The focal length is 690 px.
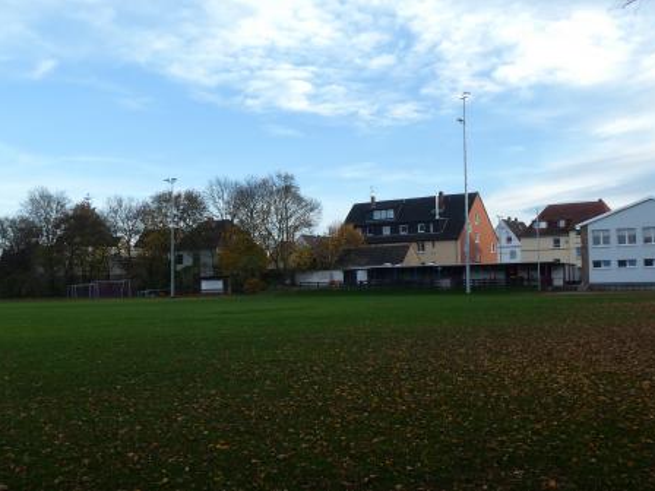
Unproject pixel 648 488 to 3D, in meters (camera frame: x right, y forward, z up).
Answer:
(3.19, 6.83, -2.42)

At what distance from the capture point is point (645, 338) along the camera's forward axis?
67.5 ft

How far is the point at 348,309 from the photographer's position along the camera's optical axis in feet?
139

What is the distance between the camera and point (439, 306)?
43.9 meters

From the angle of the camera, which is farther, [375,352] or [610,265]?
[610,265]

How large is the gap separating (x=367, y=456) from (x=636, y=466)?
297 centimetres

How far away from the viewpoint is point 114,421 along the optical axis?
35.1ft

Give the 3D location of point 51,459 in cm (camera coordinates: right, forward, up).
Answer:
(-337, 855, -262)

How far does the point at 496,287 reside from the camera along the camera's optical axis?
233 feet

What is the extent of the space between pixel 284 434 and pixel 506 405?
3.64 metres

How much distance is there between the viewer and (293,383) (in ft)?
44.9

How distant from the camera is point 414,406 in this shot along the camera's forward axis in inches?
430

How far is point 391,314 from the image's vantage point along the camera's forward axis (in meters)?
35.5

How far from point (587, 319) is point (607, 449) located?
22209 mm

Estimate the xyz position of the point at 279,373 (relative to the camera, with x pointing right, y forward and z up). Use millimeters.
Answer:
(-1032, 15127, -2785)

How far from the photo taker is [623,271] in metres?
67.0

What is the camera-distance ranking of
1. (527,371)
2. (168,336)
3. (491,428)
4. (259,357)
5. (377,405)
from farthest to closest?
(168,336) > (259,357) > (527,371) > (377,405) > (491,428)

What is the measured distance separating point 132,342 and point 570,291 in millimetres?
51493

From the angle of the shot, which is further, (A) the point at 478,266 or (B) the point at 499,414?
(A) the point at 478,266

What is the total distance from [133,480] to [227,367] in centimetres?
867

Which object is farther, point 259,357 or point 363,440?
point 259,357

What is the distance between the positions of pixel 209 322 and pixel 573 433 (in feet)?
83.5

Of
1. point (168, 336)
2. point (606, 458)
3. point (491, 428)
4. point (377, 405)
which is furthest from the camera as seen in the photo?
point (168, 336)
